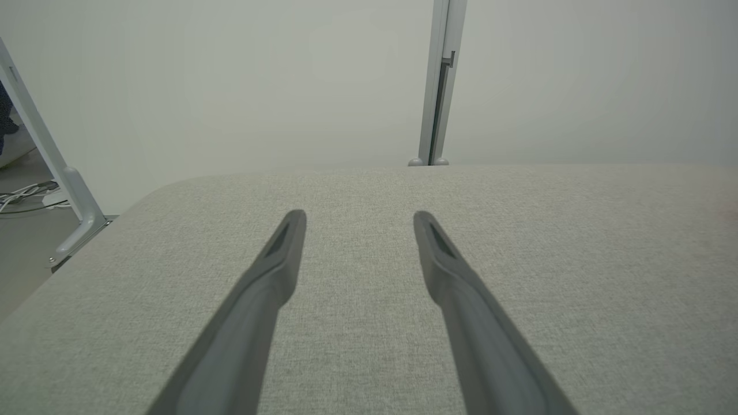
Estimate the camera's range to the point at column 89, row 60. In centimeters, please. Roughly 62.0 centimeters.
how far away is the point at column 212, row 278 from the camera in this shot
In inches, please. Approximately 10.0 inches.
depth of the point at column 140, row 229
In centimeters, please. Approximately 33.3 centimeters.
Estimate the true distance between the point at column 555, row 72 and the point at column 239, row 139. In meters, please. Straight line: 0.794 meters.
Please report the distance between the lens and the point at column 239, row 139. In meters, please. I'd estimate 0.736 meters.
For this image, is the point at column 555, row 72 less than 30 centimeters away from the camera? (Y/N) N
